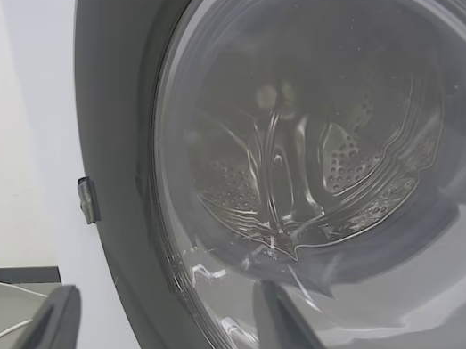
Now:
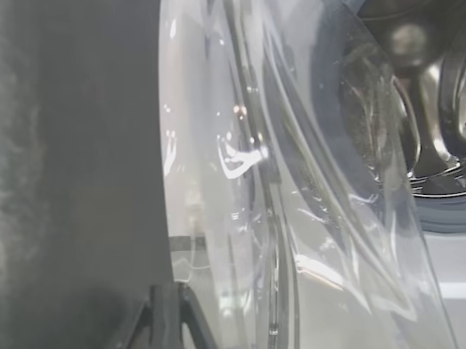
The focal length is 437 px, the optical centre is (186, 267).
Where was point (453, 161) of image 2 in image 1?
[320, 210]
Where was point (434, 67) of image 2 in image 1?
[301, 125]
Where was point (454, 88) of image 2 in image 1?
[318, 146]
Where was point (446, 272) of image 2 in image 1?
hidden
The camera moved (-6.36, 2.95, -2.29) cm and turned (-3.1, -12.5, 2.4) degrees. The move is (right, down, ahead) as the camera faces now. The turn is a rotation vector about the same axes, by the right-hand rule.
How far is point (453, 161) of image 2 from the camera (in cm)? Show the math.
Same point in image 1: (320, 210)
Lens distortion: too large to triangulate
Depth by eye ≈ 81.2 cm
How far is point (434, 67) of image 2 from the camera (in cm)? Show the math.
Same point in image 1: (301, 125)
Lens distortion: too large to triangulate
Depth by eye ≈ 74.2 cm
